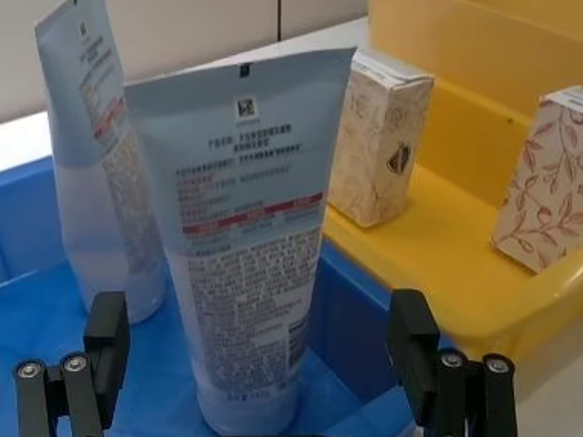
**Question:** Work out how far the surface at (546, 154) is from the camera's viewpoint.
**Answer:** About 34.1cm.

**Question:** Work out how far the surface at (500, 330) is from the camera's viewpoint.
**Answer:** About 24.6cm.

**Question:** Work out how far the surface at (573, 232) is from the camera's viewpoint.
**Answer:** About 34.2cm.

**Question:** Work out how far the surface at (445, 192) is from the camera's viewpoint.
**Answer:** About 43.7cm.

